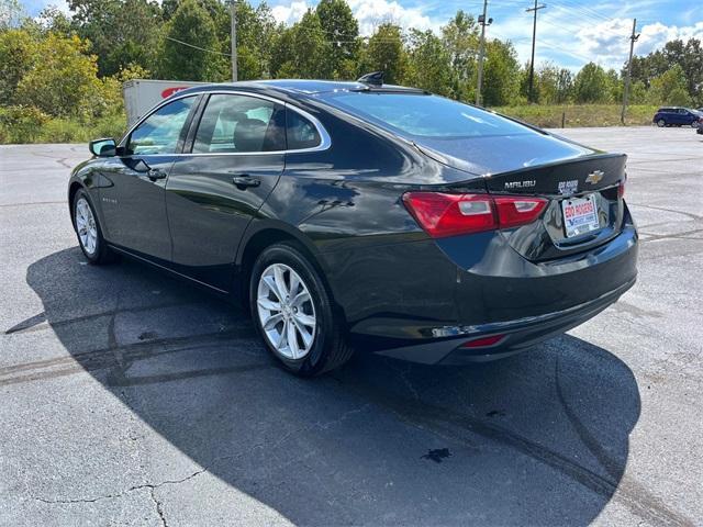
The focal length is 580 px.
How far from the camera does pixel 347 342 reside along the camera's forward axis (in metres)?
3.08

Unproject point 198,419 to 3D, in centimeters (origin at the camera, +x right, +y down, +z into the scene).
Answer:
(-79, 81, 299)

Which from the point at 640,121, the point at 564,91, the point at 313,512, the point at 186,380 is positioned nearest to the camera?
the point at 313,512

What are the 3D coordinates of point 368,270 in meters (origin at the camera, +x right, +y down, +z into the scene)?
(0.08, 0.03, 2.82)

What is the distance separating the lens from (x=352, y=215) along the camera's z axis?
2865 mm

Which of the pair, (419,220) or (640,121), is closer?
(419,220)

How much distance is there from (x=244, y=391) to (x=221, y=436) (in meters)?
0.45

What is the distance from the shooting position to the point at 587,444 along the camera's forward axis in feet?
9.12

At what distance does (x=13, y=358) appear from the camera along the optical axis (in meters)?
3.66

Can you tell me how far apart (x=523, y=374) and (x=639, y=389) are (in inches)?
25.4

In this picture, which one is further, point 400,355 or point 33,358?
point 33,358

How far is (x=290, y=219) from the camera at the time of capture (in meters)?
3.13

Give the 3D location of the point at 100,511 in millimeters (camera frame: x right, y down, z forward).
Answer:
(-1002, 989, 2314)

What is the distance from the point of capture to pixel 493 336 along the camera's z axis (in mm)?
2607

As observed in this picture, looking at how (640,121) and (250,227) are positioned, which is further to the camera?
(640,121)

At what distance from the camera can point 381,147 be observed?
289 centimetres

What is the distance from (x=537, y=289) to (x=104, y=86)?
3999 cm

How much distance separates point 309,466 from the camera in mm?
2615

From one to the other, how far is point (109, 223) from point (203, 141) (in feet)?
5.42

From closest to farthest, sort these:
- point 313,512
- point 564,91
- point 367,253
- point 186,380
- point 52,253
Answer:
point 313,512 < point 367,253 < point 186,380 < point 52,253 < point 564,91

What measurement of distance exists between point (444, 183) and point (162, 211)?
2.44 metres

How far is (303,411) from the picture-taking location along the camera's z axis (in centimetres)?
307

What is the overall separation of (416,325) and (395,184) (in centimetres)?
66
